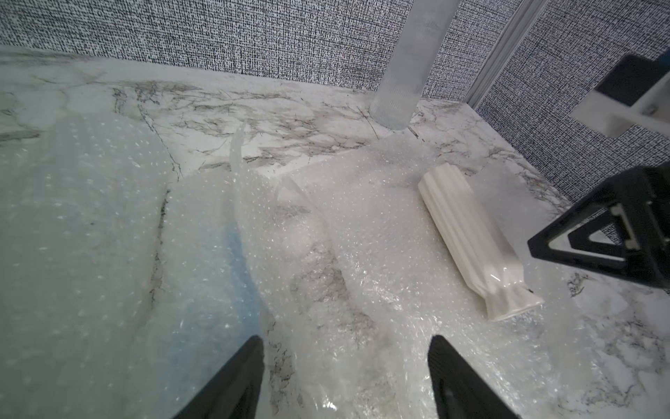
Which one is farther, camera-wise: the point at (487, 401) or the vase located at (471, 232)?

The vase located at (471, 232).

Camera-to-point at (587, 173) range?

505mm.

Tell me the distance from the viewpoint to the point at (266, 47).

457mm.

how far away is the point at (288, 268) from the camera in this shot

231mm.

The point at (558, 269) or the point at (86, 405), farther from camera?

The point at (558, 269).

Between the vase located at (471, 232) and the point at (266, 47), how far is it?

478mm.

